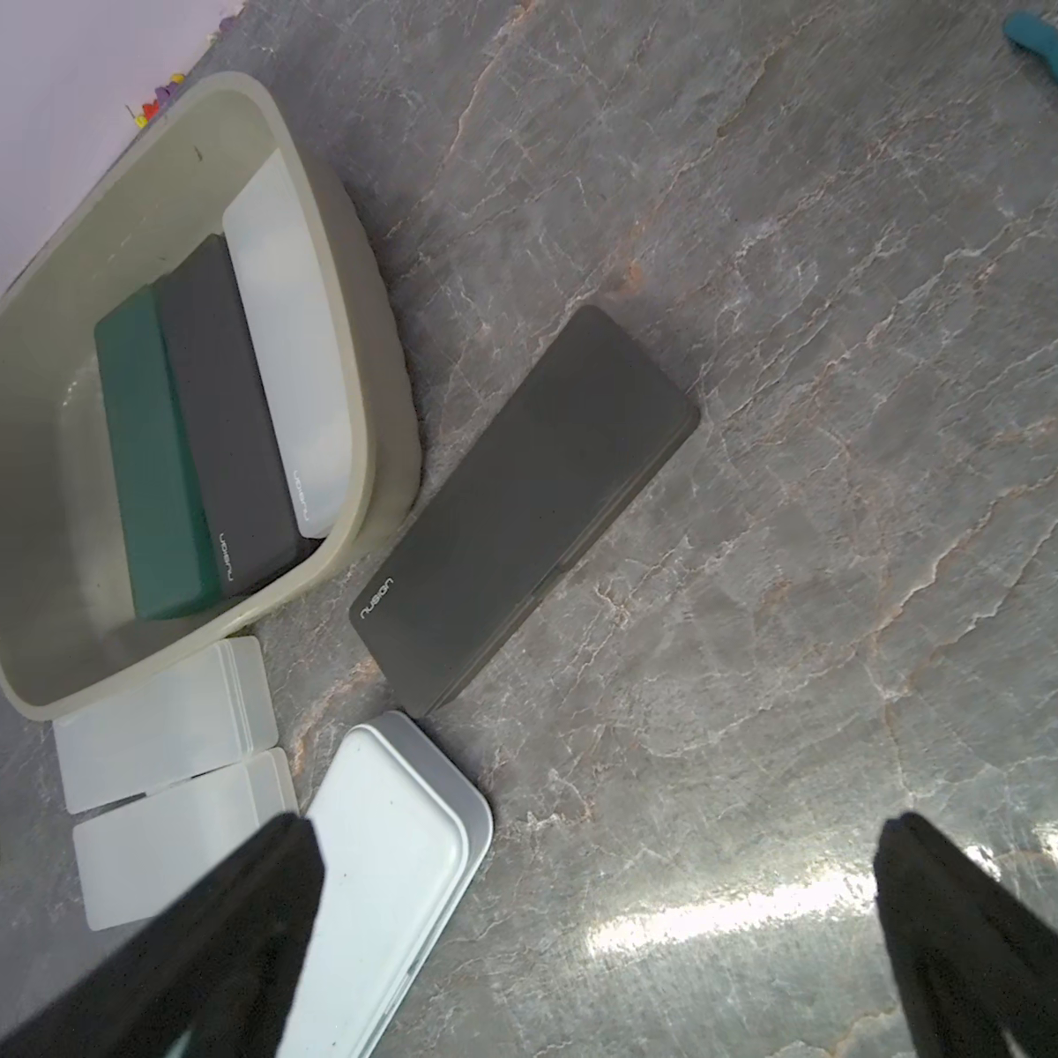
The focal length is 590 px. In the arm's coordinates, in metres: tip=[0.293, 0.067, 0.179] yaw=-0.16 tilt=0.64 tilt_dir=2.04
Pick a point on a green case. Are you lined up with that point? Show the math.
Green case: at (166, 534)
Spot straight below the gripper: (754, 662)
Offset right in the image ≈ -0.340 m
Offset up in the image ≈ 0.048 m
Image right, in the arm's axes = (cos(yaw), sin(yaw)) = (cos(-0.16), sin(-0.16)) = (0.987, -0.159)
Image up, in the arm's axes = (-sin(yaw), cos(yaw)) = (0.159, 0.987)
Move = offset right × image right + offset up × image up = -0.340 × (0.987, -0.159) + 0.048 × (0.159, 0.987) = (-0.328, 0.101) m
Target = tip + move = (0.293, 0.067) + (-0.328, 0.101) = (-0.035, 0.168) m
Length of the move = √((-0.328)² + 0.101²) = 0.343 m
Lined up (within 0.02 m)? 0.343 ≥ 0.02, so no
